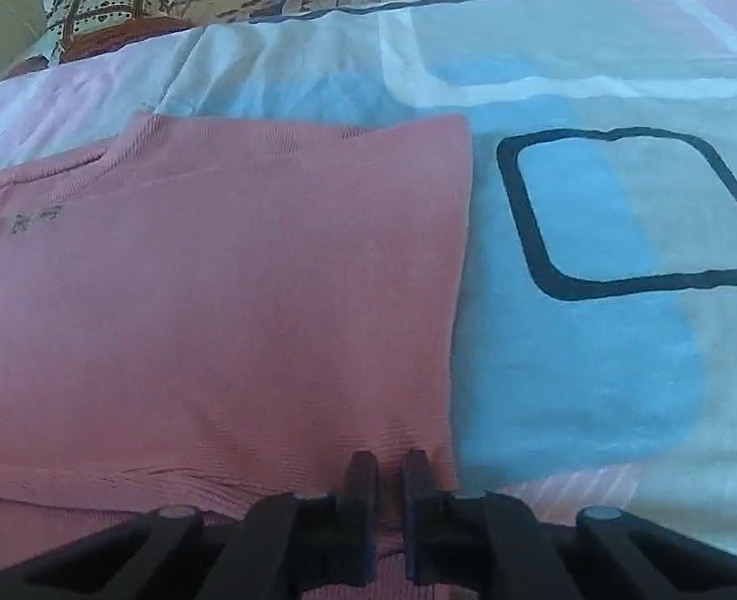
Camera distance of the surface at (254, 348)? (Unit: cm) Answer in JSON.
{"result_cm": 20.0}
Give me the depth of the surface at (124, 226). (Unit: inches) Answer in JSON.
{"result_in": 10.6}
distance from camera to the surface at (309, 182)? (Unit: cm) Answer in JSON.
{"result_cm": 26.6}
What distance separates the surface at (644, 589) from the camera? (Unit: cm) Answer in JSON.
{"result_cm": 6.3}
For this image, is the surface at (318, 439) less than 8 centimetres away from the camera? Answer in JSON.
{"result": false}
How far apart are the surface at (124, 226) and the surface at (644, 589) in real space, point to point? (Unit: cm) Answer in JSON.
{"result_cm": 26.2}
